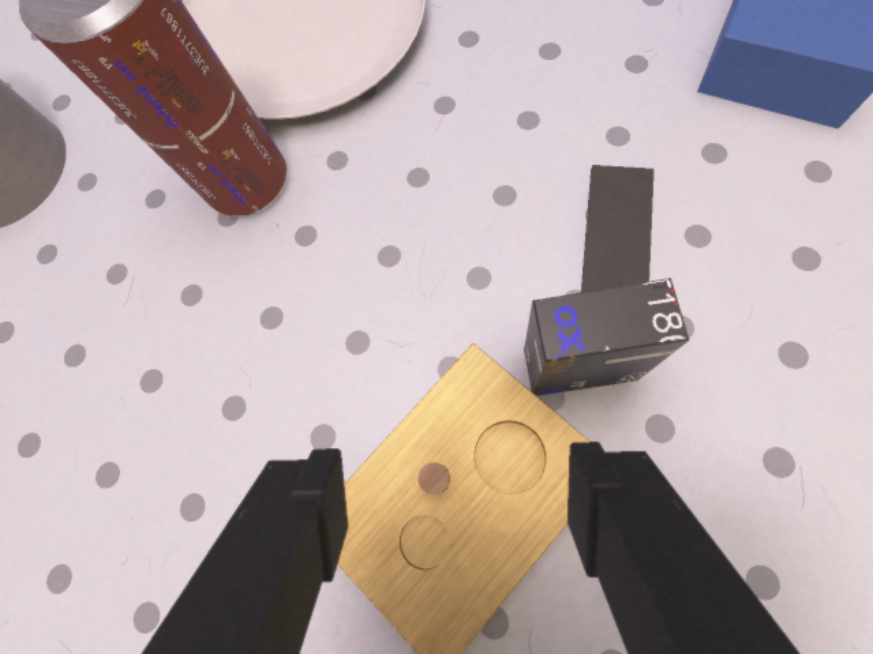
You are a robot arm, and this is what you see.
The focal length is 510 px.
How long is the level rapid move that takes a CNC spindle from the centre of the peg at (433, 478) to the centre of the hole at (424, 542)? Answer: 2.8cm
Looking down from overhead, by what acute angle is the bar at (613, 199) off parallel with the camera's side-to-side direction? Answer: 81°
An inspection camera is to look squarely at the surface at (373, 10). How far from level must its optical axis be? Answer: 90°
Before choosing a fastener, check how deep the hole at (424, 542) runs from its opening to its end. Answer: 0.4cm
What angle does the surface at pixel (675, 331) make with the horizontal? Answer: 1°
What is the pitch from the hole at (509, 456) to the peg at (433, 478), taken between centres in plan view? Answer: 3.6cm
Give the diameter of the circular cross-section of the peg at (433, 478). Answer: 1.4cm
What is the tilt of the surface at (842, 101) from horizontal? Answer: 90°
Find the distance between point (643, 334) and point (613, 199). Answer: 11.9cm
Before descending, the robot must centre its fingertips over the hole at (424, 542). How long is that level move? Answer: 3.5cm
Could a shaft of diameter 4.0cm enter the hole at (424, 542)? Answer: nope
